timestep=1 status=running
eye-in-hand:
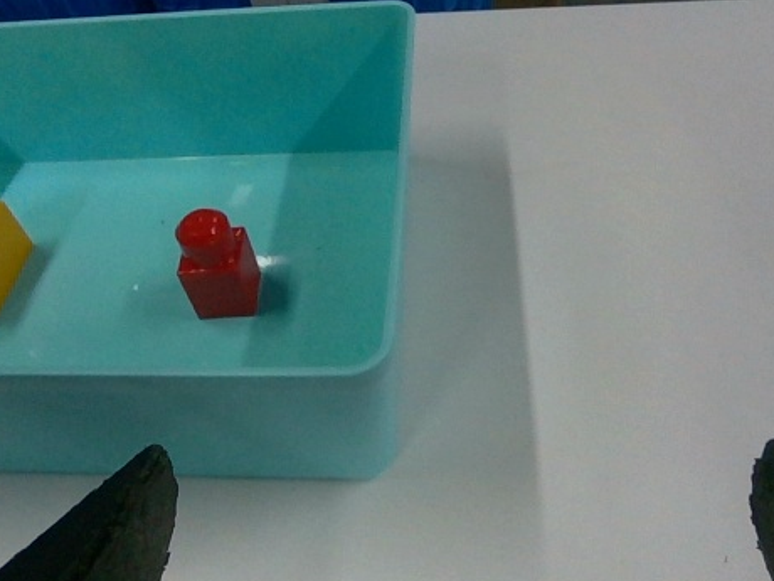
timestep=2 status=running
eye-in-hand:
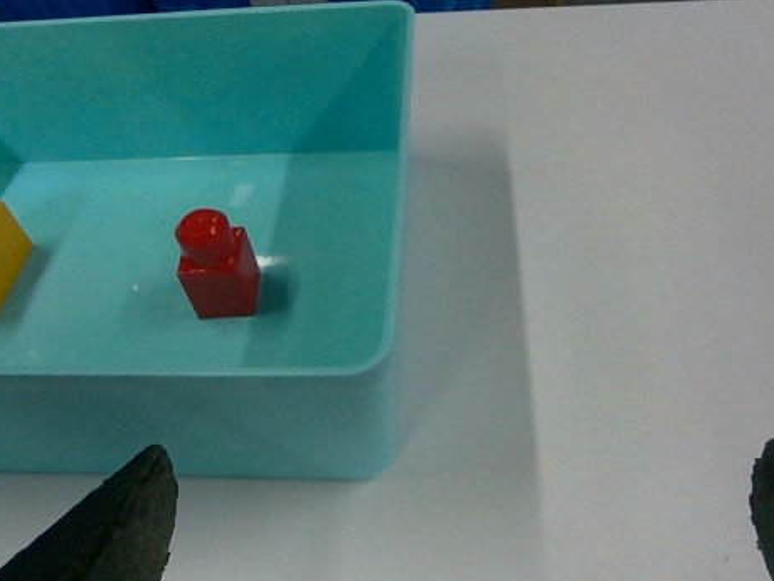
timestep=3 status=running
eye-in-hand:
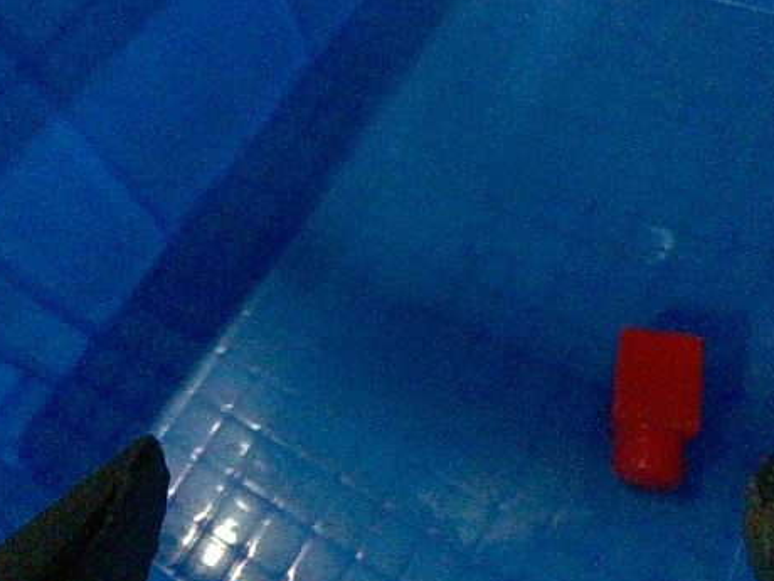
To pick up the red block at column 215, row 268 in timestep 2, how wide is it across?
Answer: 3.8cm
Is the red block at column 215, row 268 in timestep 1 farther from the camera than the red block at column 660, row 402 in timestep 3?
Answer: yep
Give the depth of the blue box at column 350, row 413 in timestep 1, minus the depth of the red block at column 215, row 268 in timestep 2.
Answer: -9.4cm
